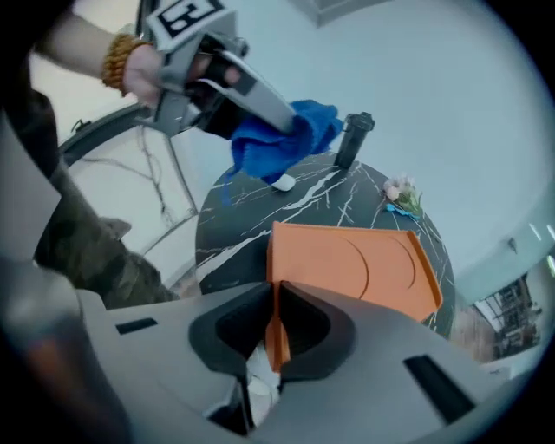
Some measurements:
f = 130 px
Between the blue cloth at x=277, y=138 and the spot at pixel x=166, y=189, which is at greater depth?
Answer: the spot at pixel x=166, y=189
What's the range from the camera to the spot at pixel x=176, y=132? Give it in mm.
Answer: 105 mm
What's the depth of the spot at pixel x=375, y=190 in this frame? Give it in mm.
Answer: 393 mm
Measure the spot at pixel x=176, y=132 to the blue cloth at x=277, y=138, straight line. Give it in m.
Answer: 0.112 m
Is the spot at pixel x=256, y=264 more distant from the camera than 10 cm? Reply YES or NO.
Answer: YES
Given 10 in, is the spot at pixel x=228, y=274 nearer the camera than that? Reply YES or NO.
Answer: YES
